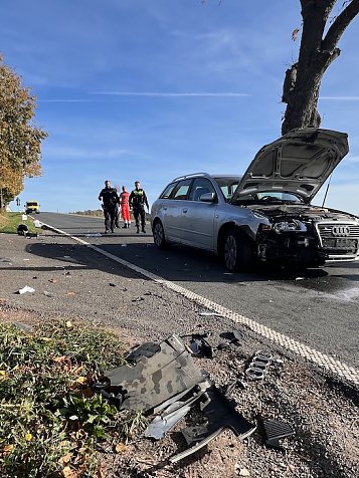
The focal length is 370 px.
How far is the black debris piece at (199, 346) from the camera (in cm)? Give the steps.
Edge pixels: (188, 347), (212, 347)
Physical size ≈ 16.4 cm
Apparent size = 212 - 188 = 24 px
Depth = focal length × physical size / apparent size = 370 × 16.4 / 24 = 252.8 cm
